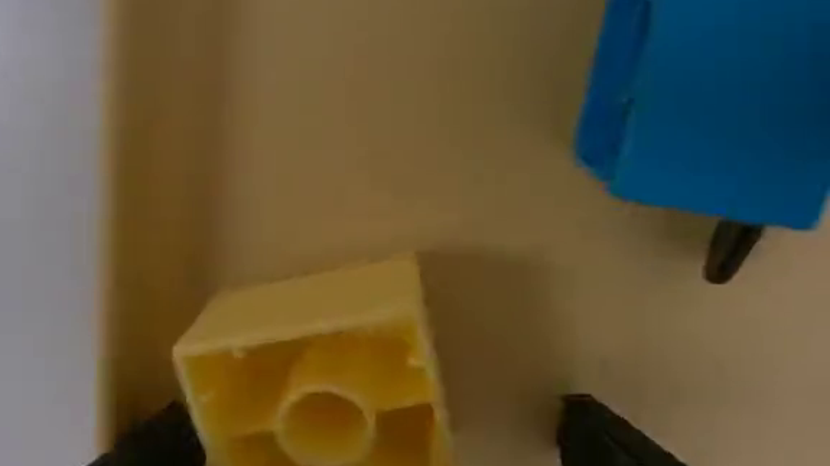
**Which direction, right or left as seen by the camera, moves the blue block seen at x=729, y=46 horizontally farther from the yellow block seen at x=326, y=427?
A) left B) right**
B

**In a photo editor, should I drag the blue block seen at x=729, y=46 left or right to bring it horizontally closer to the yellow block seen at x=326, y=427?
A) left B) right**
A

